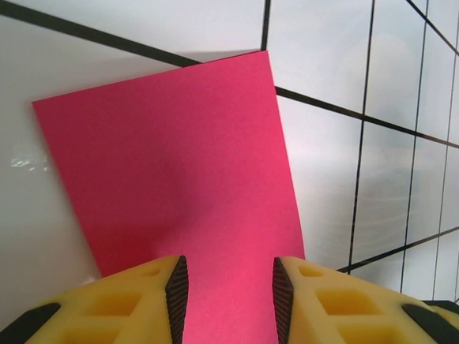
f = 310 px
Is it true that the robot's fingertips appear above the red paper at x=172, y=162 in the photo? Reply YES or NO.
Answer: NO
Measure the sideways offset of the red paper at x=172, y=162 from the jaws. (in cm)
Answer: left: 2.1
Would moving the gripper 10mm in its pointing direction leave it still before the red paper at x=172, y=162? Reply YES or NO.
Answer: YES
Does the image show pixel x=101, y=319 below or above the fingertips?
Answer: below
